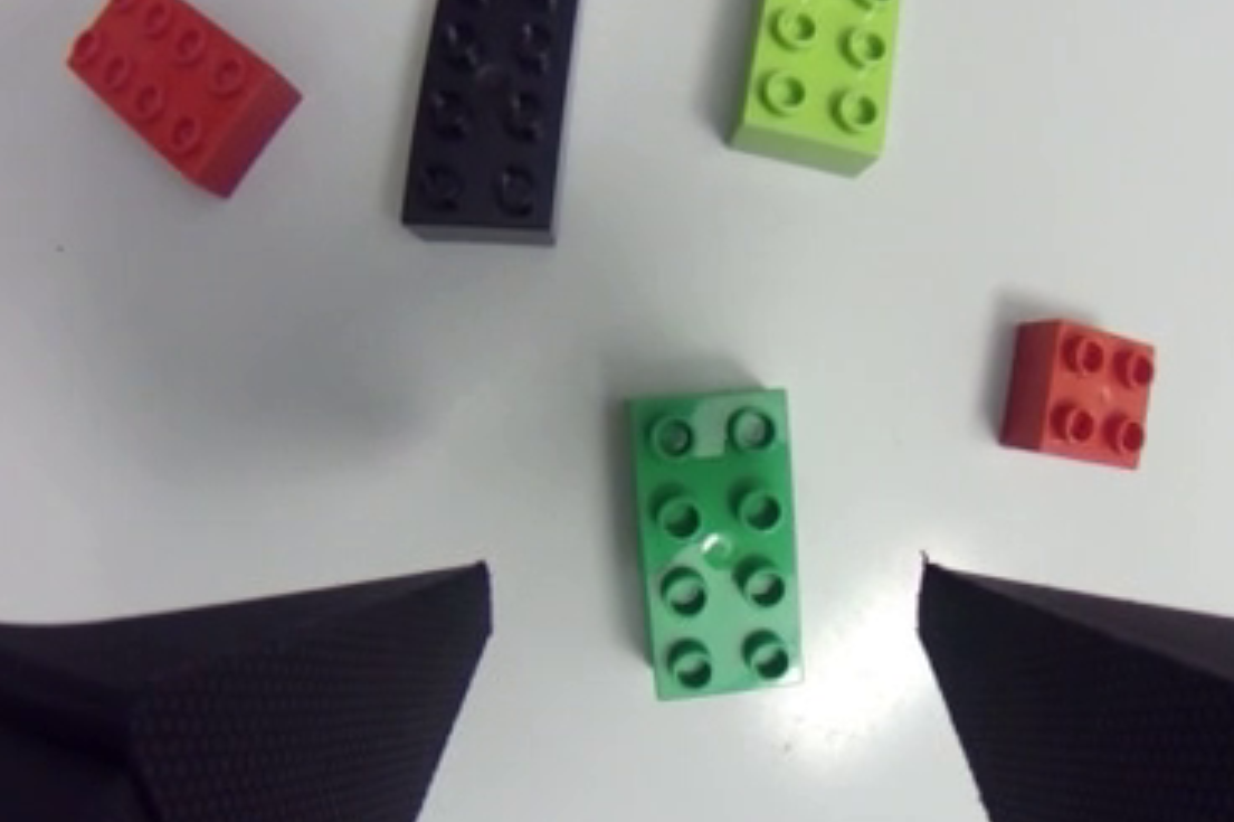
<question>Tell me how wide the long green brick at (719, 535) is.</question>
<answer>0.031 metres.</answer>
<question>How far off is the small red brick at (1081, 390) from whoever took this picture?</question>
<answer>0.164 metres.</answer>
